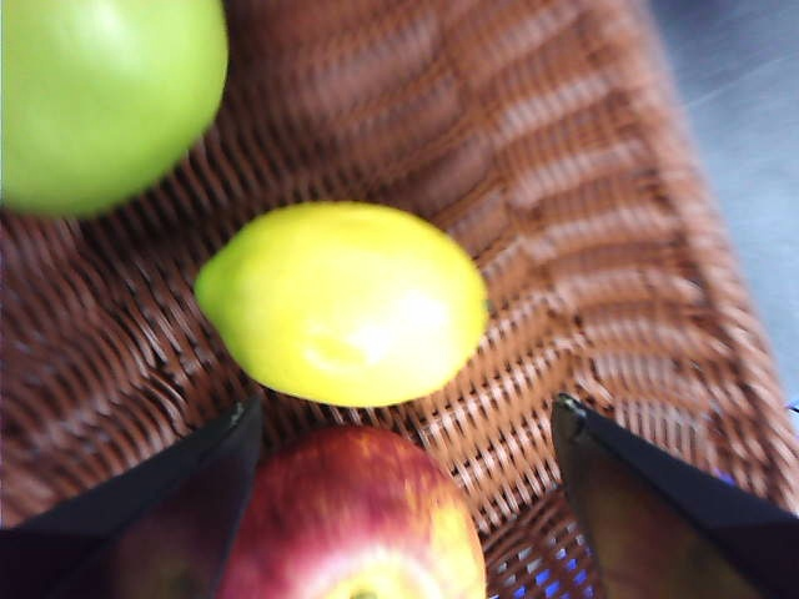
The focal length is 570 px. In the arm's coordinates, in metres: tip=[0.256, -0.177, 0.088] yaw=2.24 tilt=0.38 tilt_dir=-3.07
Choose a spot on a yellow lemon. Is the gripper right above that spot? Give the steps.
Yellow lemon: pixel (343, 305)
Where the gripper would land: (392, 397)
Offset right in the picture: about -0.013 m
Offset up in the picture: about 0.026 m
Picture right, in the arm's axes = (cos(yaw), sin(yaw)) = (cos(2.24), sin(2.24)) = (-0.620, 0.784)
Picture up, in the arm's axes = (-sin(yaw), cos(yaw)) = (-0.784, -0.620)
Move = offset right * picture right + offset up * picture up = -0.013 * (-0.620, 0.784) + 0.026 * (-0.784, -0.620) = (-0.012, -0.026) m
Goal = tip + move = (0.256, -0.177) + (-0.012, -0.026) = (0.244, -0.203) m
Distance to move = sqrt((-0.012)^2 + (-0.026)^2) = 0.029 m
Lined up (within 0.02 m)? 0.029 >= 0.02, so no
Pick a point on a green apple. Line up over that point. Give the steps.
Green apple: pixel (107, 94)
Where the gripper would land: (392, 397)
Offset right in the picture: about -0.063 m
Offset up in the picture: about 0.072 m
Picture right, in the arm's axes = (cos(yaw), sin(yaw)) = (cos(2.24), sin(2.24)) = (-0.620, 0.784)
Picture up, in the arm's axes = (-sin(yaw), cos(yaw)) = (-0.784, -0.620)
Move = offset right * picture right + offset up * picture up = -0.063 * (-0.620, 0.784) + 0.072 * (-0.784, -0.620) = (-0.017, -0.094) m
Goal = tip + move = (0.256, -0.177) + (-0.017, -0.094) = (0.239, -0.271) m
Distance to move = sqrt((-0.017)^2 + (-0.094)^2) = 0.096 m
Lined up before moving (within 0.02 m)? 0.096 >= 0.02, so no
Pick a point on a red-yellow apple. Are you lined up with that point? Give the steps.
Red-yellow apple: pixel (356, 517)
Where the gripper would land: (392, 397)
Offset right in the picture: about -0.012 m
Offset up in the picture: about -0.026 m
Picture right, in the arm's axes = (cos(yaw), sin(yaw)) = (cos(2.24), sin(2.24)) = (-0.620, 0.784)
Picture up, in the arm's axes = (-sin(yaw), cos(yaw)) = (-0.784, -0.620)
Move = offset right * picture right + offset up * picture up = -0.012 * (-0.620, 0.784) + (-0.026) * (-0.784, -0.620) = (0.028, 0.007) m
Goal = tip + move = (0.256, -0.177) + (0.028, 0.007) = (0.284, -0.170) m
Distance to move = sqrt(0.028^2 + 0.007^2) = 0.029 m
Lined up (within 0.02 m)? 0.029 >= 0.02, so no
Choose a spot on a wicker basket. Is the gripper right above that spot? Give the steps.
Wicker basket: pixel (561, 187)
Where the gripper would land: (392, 397)
Offset right in the picture: about 0.064 m
Offset up in the picture: about 0.062 m
Picture right, in the arm's axes = (cos(yaw), sin(yaw)) = (cos(2.24), sin(2.24)) = (-0.620, 0.784)
Picture up, in the arm's axes = (-sin(yaw), cos(yaw)) = (-0.784, -0.620)
Move = offset right * picture right + offset up * picture up = 0.064 * (-0.620, 0.784) + 0.062 * (-0.784, -0.620) = (-0.088, 0.012) m
Goal = tip + move = (0.256, -0.177) + (-0.088, 0.012) = (0.168, -0.165) m
Distance to move = sqrt((-0.088)^2 + 0.012^2) = 0.089 m
Lined up (within 0.02 m)? 0.089 >= 0.02, so no
